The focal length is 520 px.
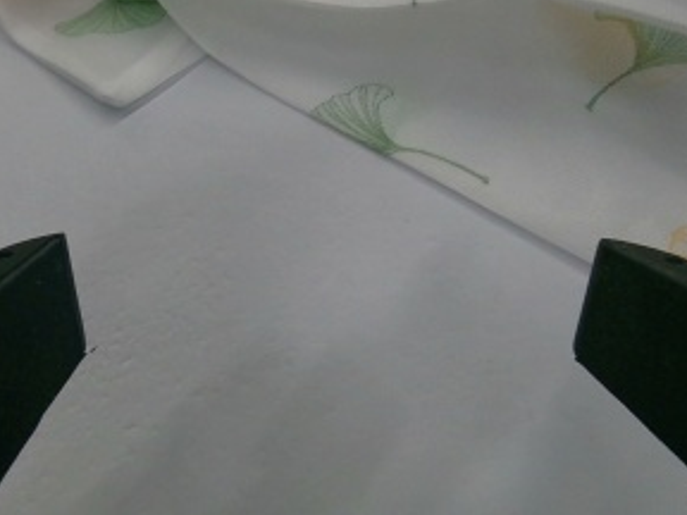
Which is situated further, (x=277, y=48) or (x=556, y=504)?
(x=277, y=48)

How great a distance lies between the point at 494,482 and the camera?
12.7 cm

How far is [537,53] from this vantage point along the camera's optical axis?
0.198 meters

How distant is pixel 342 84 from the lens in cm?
18.6

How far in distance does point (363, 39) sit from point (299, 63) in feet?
0.090

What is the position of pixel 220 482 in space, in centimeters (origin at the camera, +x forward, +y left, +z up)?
(12.2, 3.0, -5.5)

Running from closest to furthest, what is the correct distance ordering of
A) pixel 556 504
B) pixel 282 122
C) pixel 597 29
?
1. pixel 556 504
2. pixel 282 122
3. pixel 597 29

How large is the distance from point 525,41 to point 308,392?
0.153 metres

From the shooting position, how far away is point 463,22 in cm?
20.4

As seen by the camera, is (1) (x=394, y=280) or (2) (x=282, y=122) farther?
(2) (x=282, y=122)

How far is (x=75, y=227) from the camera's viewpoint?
0.154 m

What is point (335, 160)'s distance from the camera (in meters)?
0.171

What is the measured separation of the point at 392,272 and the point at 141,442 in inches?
3.22

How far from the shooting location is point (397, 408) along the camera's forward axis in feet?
0.438

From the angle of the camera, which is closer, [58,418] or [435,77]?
[58,418]

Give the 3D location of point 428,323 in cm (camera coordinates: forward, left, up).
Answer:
(14.5, -2.3, -1.8)

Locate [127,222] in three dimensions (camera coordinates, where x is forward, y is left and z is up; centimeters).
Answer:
(15.6, 6.7, 1.1)

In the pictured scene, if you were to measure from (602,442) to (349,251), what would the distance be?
81 mm

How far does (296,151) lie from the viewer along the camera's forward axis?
0.172 m

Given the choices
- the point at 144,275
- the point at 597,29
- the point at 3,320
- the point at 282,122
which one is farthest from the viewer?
the point at 597,29

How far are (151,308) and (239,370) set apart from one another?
3.2 cm

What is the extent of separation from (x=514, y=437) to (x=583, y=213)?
7.4cm

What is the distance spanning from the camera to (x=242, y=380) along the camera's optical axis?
5.31 inches
